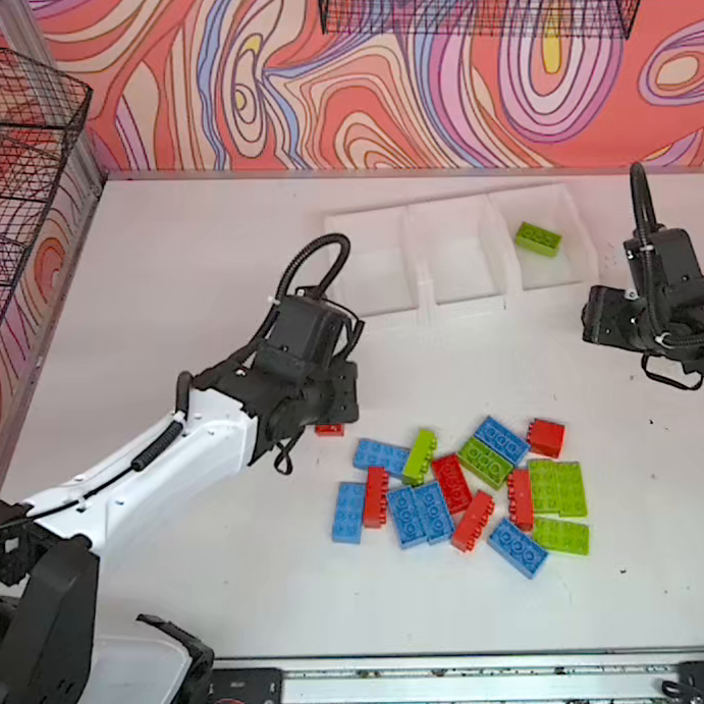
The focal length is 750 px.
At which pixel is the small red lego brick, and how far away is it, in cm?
(543, 436), 92.4 cm
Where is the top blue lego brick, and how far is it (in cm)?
(506, 443), 91.9 cm
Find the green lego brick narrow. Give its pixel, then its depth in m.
(425, 440), 0.913 m
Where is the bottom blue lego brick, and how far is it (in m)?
(507, 540), 0.847 m
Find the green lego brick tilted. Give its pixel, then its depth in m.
(494, 468), 0.895 m
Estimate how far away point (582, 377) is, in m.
0.997
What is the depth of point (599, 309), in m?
0.844
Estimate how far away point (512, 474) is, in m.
0.889
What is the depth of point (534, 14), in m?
1.072
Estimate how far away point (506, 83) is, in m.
1.164
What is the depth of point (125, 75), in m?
1.132
